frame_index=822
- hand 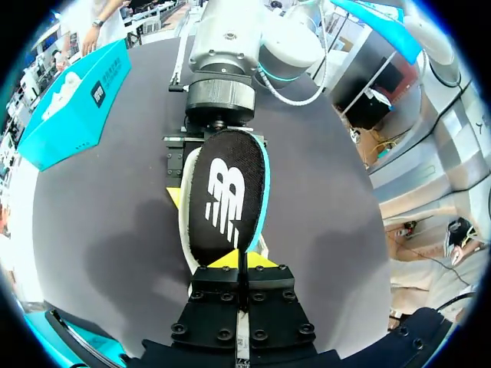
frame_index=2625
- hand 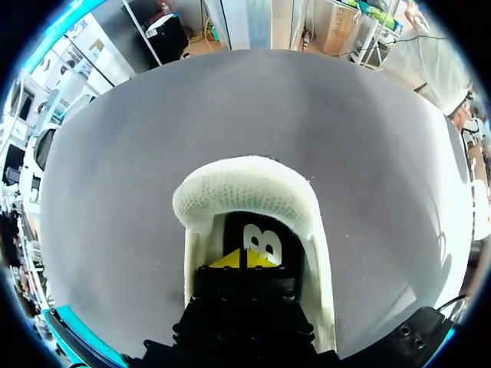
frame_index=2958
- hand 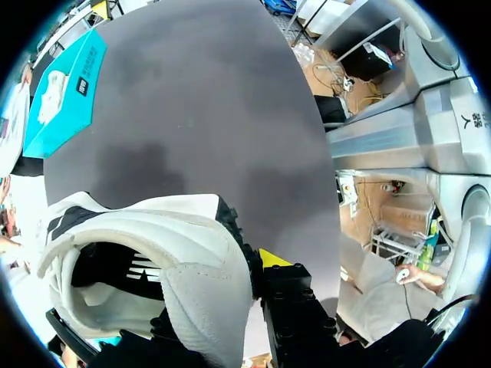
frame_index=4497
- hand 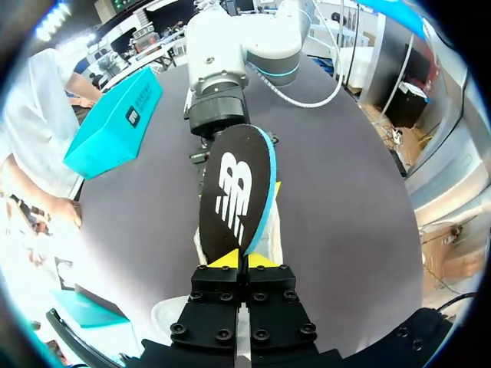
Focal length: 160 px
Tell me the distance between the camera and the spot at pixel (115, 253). 0.26 metres
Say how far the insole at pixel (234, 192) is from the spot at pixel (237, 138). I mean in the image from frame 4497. 0.04 metres
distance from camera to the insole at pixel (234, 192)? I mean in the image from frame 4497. 0.12 metres
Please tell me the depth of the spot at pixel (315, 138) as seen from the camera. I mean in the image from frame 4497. 0.31 metres
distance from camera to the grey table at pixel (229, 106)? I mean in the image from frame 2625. 0.18 metres
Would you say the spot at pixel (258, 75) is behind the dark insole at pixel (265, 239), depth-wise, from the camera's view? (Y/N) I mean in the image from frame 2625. Y
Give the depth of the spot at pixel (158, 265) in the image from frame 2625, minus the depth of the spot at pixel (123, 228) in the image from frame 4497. -0.13 metres
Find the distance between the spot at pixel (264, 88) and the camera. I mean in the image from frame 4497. 0.41 metres
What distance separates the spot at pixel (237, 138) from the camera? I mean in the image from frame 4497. 0.13 metres
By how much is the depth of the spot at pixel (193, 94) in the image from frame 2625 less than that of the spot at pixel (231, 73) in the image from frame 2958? 0.15 metres
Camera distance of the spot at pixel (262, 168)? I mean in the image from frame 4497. 0.10 metres
